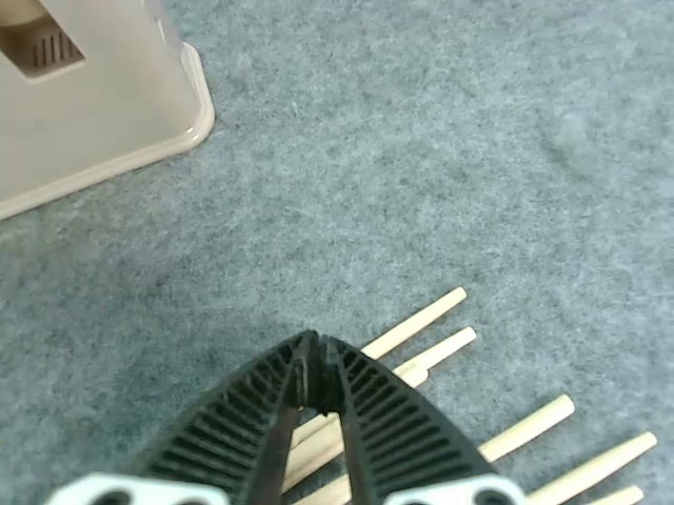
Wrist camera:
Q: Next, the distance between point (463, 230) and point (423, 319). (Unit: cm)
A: Approximately 4.0 cm
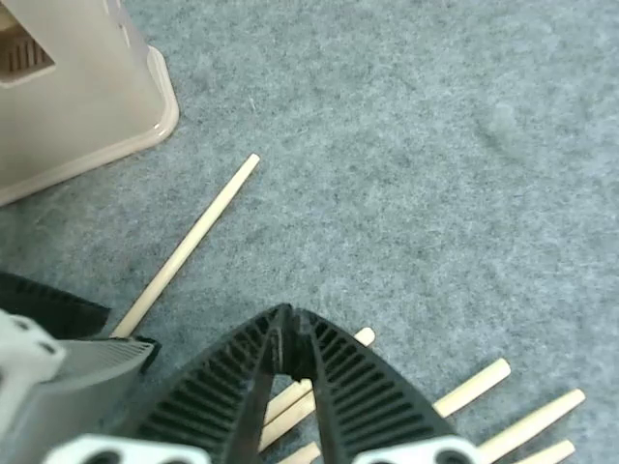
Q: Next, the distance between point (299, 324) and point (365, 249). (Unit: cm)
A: Approximately 7.1 cm
